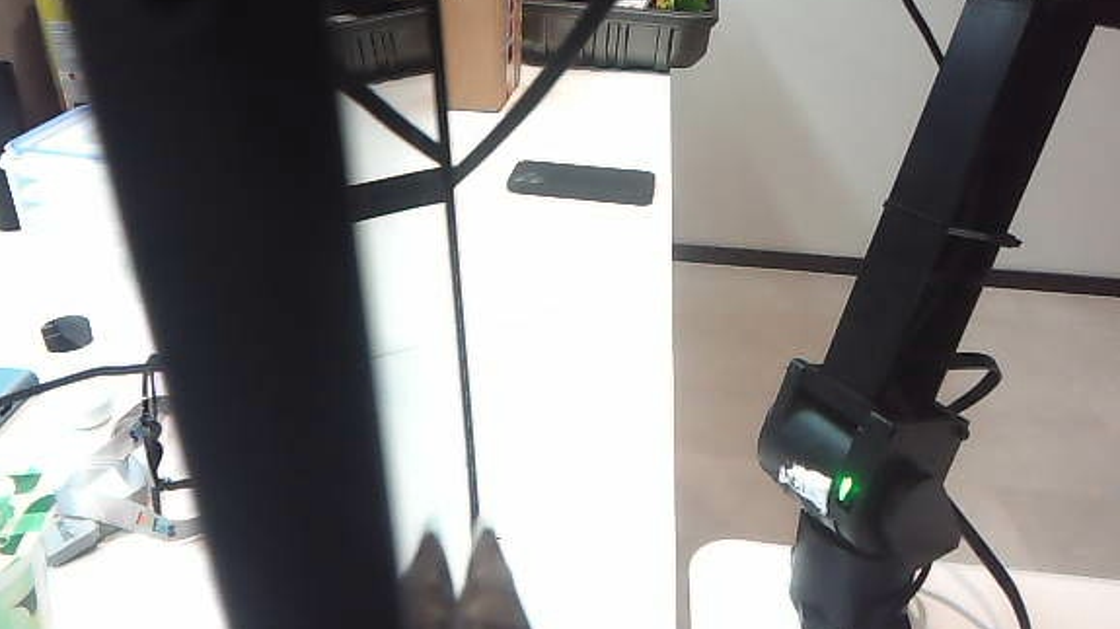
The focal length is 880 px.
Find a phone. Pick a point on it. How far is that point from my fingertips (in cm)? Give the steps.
Where the fingertips would meet: at (426, 561), depth ≈ 9.5 cm
Phone: at (556, 180), depth ≈ 100.4 cm
Ahead = object depth - fingertip depth = 100.4 - 9.5 = 90.9 cm
Right of the fingertips ≈ 5.8 cm
Down from the fingertips ≈ -6.8 cm
Straight-line distance = √(ahead² + right² + down²) = √(90.9² + 5.8² + (-6.8)²) = 91.3 cm
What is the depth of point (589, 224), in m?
0.909
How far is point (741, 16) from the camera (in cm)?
205.0
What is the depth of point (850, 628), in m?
0.452
